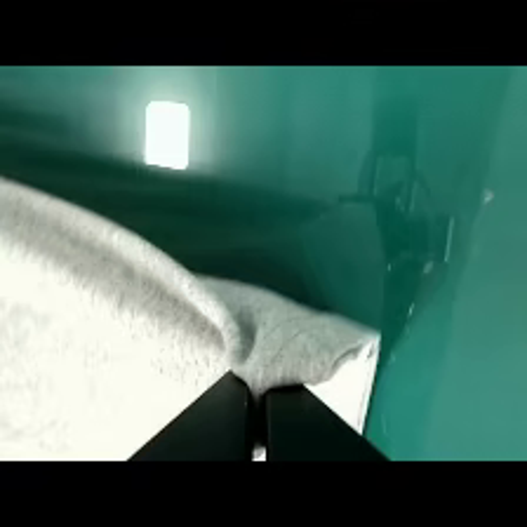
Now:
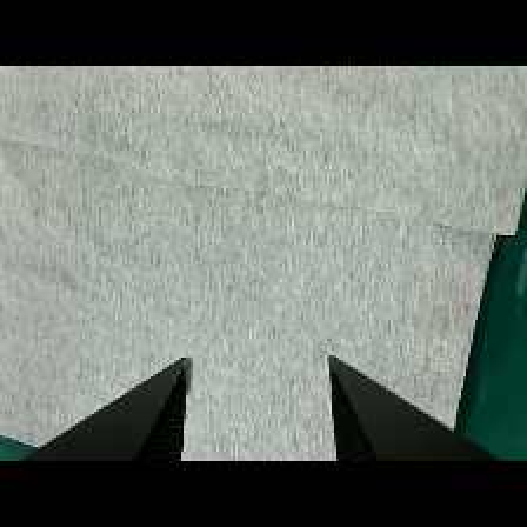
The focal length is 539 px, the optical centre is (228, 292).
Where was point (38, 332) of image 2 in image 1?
out of view
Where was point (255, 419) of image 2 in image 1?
out of view
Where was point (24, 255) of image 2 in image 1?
out of view
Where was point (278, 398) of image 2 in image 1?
out of view
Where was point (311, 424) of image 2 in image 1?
out of view
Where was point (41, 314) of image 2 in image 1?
out of view
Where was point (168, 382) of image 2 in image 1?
on the gripper
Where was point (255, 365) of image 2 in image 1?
out of view
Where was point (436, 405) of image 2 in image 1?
out of view
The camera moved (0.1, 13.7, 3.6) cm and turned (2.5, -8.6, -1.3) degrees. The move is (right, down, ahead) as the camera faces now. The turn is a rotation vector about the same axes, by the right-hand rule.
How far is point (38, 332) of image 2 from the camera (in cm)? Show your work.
Same point in image 1: out of view, so can't triangulate
Depth by eye ≈ 37.6 cm
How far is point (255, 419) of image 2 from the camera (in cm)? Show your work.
Same point in image 1: out of view, so can't triangulate
Depth by eye ≈ 32.6 cm
